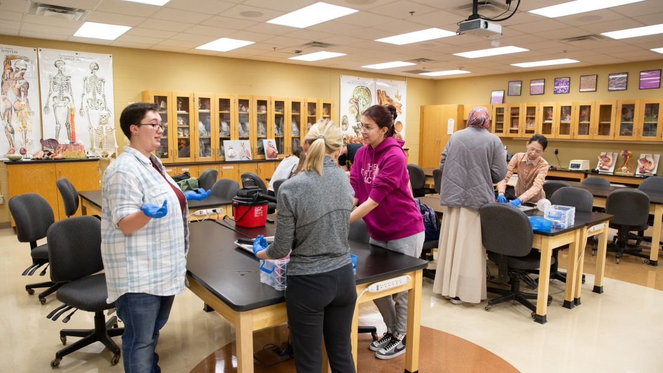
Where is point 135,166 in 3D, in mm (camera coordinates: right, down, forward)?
(-834, -84, 1917)

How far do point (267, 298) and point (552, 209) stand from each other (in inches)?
108

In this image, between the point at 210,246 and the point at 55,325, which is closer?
the point at 210,246

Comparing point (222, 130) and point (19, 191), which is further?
point (222, 130)

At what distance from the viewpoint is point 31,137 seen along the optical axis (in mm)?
6715

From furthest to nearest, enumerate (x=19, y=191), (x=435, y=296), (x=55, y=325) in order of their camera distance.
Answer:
(x=19, y=191) → (x=435, y=296) → (x=55, y=325)

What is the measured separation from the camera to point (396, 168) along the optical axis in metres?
2.64

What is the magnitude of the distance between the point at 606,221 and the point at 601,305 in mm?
769

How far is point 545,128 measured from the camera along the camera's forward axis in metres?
9.48

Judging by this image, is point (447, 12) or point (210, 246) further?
point (447, 12)

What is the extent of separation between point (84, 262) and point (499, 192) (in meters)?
3.70

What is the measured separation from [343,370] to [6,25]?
6.39 m

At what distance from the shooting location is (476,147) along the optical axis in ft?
11.5

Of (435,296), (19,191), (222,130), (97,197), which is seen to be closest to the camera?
(435,296)

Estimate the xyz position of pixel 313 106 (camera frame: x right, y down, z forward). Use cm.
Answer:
(-36, -165, 921)

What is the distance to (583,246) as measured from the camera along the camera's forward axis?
389 centimetres

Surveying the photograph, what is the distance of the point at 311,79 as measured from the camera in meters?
9.50

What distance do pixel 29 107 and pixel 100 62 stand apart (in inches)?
48.0

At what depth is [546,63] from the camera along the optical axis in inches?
342

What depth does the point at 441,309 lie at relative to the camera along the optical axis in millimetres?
3779

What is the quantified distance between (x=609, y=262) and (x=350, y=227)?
3.90 m

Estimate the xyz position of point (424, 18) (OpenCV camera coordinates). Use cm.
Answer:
(110, -199, 531)

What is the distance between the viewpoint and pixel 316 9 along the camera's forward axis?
5121mm
